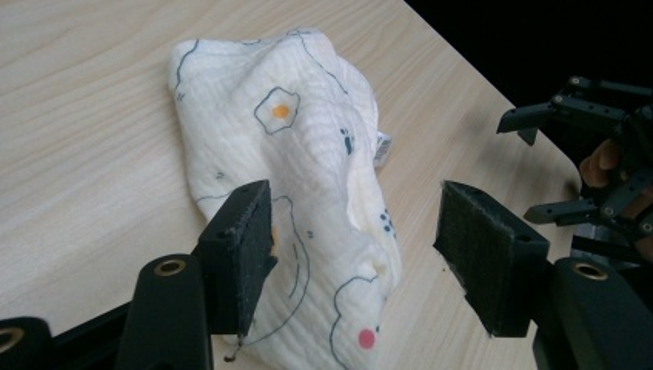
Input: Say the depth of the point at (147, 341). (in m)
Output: 0.051
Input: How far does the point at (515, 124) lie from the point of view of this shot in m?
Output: 0.281
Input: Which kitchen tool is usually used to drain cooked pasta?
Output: A colander
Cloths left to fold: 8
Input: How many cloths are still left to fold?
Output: 8 cloths
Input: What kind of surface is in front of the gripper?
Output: It is a light surface with a wood-grain pattern, like a tabletop.
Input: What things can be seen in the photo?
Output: A patterned white cloth, a wooden table, black gripper jaws, another black gripper and part of a hand
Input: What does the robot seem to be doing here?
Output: It seems to be getting ready to grasp or fold a piece of cloth.
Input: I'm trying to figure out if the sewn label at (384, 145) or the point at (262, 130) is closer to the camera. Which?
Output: point at (262, 130)
